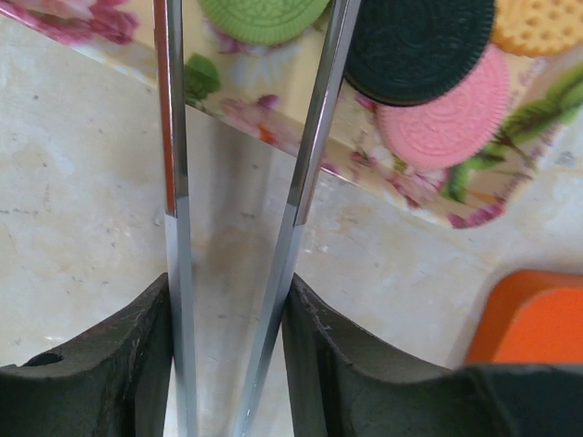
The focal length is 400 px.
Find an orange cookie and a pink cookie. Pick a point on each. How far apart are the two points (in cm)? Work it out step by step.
Orange cookie: at (540, 27), depth ≈ 12.2 cm
Pink cookie: at (436, 132), depth ≈ 13.6 cm
Offset across the image ≈ 3.9 cm
Depth offset = 13.6 - 12.2 = 1.4 cm
Distance = √(offset across the image² + depth offset²) = √(3.9² + 1.4²) = 4.1 cm
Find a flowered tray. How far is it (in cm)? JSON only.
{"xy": [251, 81], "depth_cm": 13.2}
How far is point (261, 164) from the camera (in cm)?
14.3
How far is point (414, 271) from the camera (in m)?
0.16
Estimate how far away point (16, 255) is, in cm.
14.7
